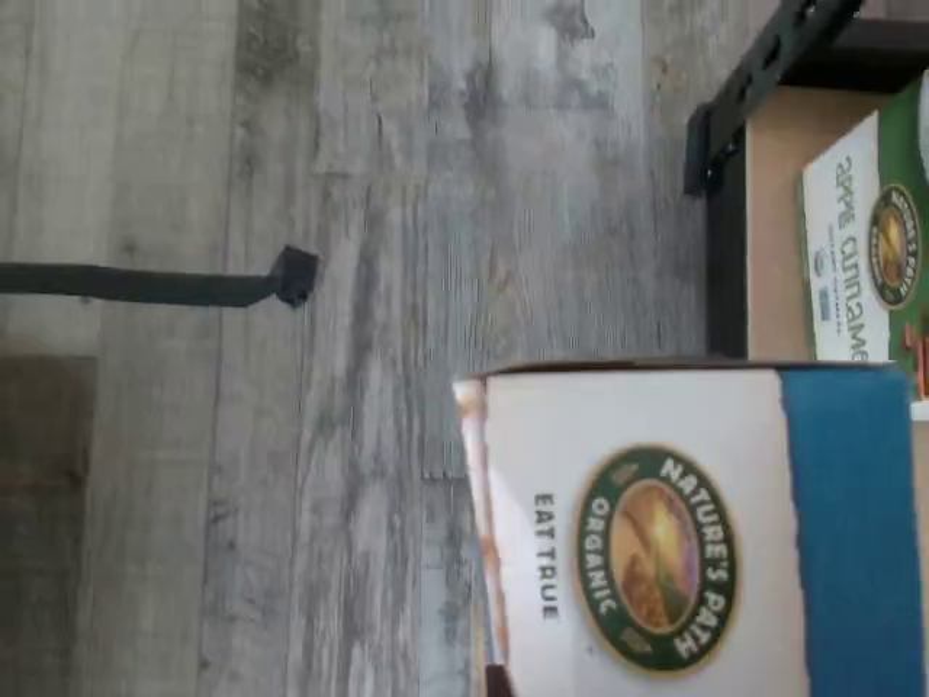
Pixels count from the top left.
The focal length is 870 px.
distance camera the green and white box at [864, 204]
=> 0.372 m
